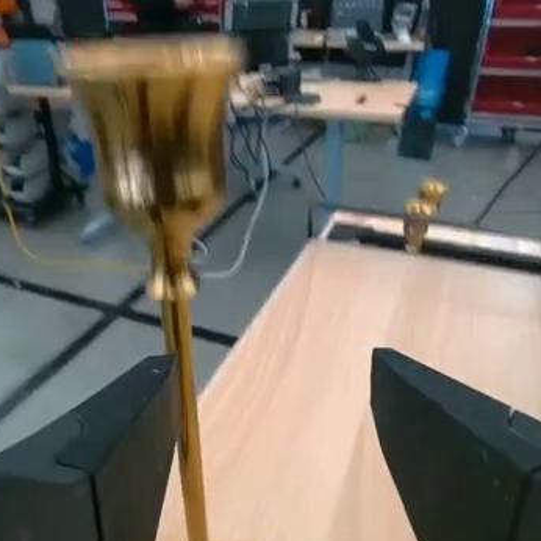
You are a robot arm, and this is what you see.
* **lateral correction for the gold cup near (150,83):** left 0.9 in
